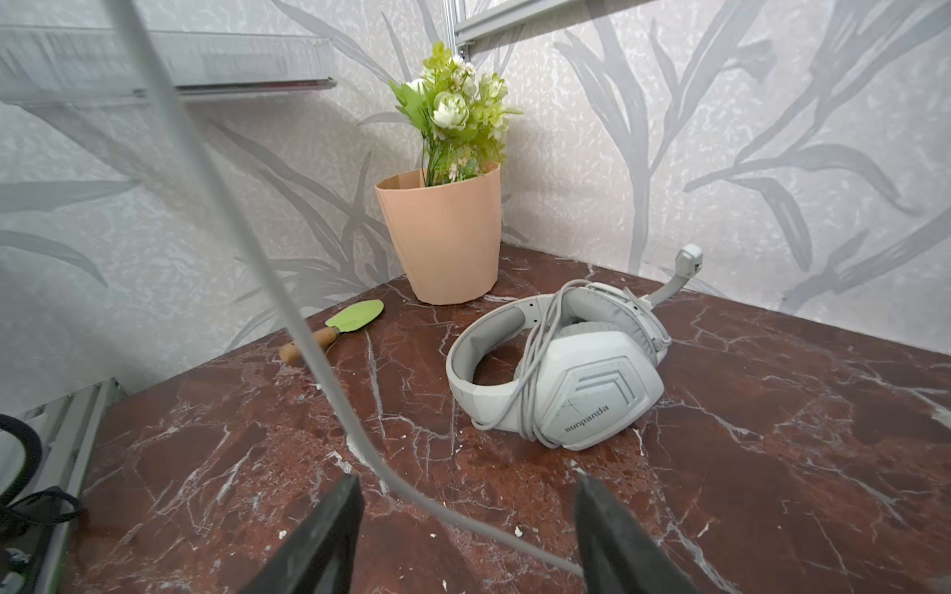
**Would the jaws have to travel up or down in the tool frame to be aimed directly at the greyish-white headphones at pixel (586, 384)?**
down

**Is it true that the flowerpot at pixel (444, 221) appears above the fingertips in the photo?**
yes

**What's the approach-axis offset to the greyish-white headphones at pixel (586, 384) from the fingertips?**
13.7 centimeters

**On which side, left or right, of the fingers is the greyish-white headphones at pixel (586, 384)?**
right

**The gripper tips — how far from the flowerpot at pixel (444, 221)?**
39.9 centimeters

